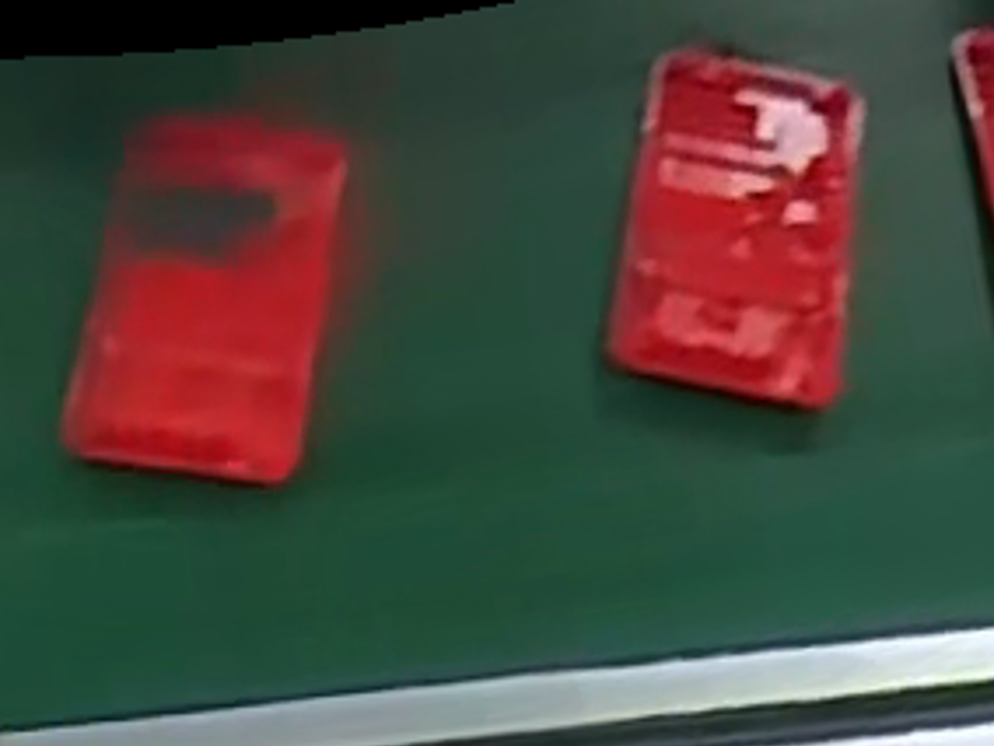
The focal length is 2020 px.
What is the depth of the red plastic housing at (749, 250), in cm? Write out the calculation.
Opposite edges: (776, 66), (722, 393)
Actual size: about 9.4 cm
Size in pixels = sqrt((776 - 722)^2 + (393 - 66)^2) = 331 px
Depth = focal length * actual size / size in pixels = 2020 * 9.4 / 331 = 57.4 cm
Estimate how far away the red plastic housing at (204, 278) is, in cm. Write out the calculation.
Opposite edges: (243, 115), (176, 472)
Actual size: about 10.0 cm
Size in pixels = sqrt((243 - 176)^2 + (472 - 115)^2) = 363 px
Depth = focal length * actual size / size in pixels = 2020 * 10.0 / 363 = 55.6 cm
